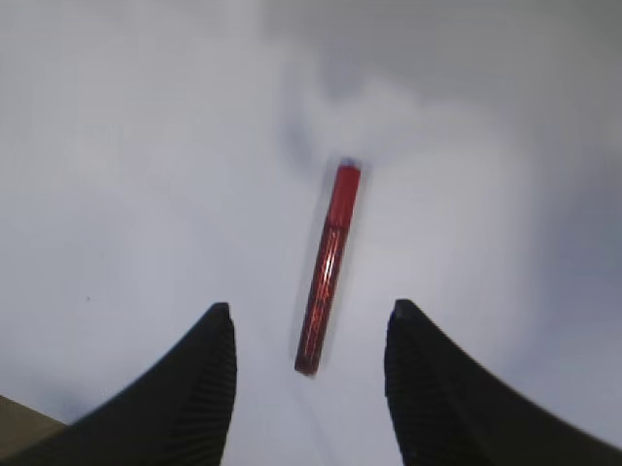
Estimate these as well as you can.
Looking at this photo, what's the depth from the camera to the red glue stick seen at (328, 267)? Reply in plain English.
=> From the viewpoint of this photo, the red glue stick seen at (328, 267) is 0.260 meters away.
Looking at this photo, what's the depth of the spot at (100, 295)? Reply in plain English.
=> From the viewpoint of this photo, the spot at (100, 295) is 0.305 meters away.
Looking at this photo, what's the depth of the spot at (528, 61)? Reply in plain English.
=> From the viewpoint of this photo, the spot at (528, 61) is 0.231 meters away.
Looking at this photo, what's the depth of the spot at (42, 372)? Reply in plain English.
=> From the viewpoint of this photo, the spot at (42, 372) is 0.330 meters away.
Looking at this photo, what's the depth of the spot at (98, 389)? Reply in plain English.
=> From the viewpoint of this photo, the spot at (98, 389) is 0.324 meters away.
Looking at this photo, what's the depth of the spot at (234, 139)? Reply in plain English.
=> From the viewpoint of this photo, the spot at (234, 139) is 0.266 meters away.
